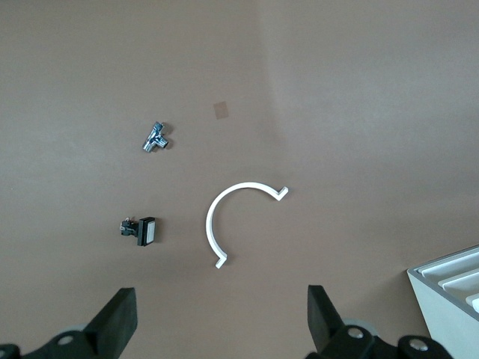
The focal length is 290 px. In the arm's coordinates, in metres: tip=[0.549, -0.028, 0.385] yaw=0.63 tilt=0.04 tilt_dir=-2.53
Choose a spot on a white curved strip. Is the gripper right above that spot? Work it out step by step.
White curved strip: at (278, 196)
Spot straight below the gripper: (245, 197)
Error right in the picture ≈ 0.062 m
Error up in the picture ≈ 0.003 m
Picture right, in the arm's axes = (cos(yaw), sin(yaw)) = (cos(0.63), sin(0.63)) = (0.808, 0.589)
Picture up, in the arm's axes = (-sin(yaw), cos(yaw)) = (-0.589, 0.808)
Move = error right · picture right + error up · picture up = 0.062 · (0.808, 0.589) + 0.003 · (-0.589, 0.808) = (0.048, 0.039) m
Target = tip + move = (0.549, -0.028) + (0.048, 0.039) = (0.597, 0.011) m
Length of the move = √(0.048² + 0.039²) = 0.062 m
Lined up (within 0.02 m)? 0.062 ≥ 0.02, so no
